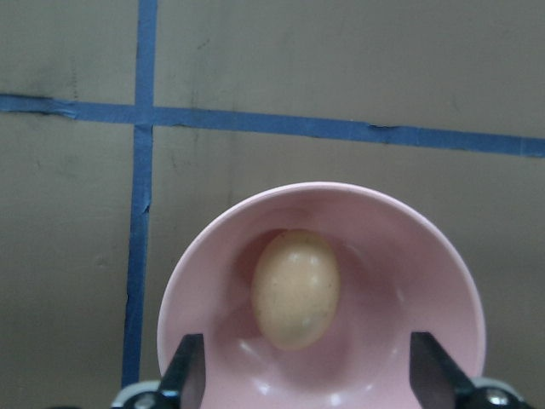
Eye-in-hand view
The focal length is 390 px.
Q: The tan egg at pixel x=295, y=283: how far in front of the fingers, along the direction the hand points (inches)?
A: 0.9 in
